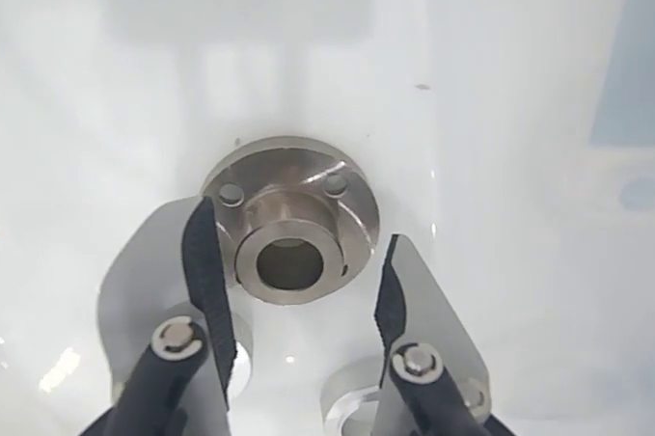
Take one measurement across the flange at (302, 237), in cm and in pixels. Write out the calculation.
Actual span: about 4.9 cm
Edge pixels: (269, 138), (322, 297)
Span in pixels = sqrt((322 - 269)^2 + (297 - 138)^2) = 168 px
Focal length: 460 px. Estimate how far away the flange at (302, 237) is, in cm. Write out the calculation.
Depth = focal length * actual span / span in pixels = 460 * 4.9 / 168 = 13.4 cm
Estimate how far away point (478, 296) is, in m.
0.171
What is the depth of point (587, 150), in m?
0.139
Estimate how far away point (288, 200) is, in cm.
12.8
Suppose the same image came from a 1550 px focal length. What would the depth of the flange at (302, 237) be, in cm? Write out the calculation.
Depth = focal length * actual span / span in pixels = 1550 * 4.9 / 168 = 45.2 cm
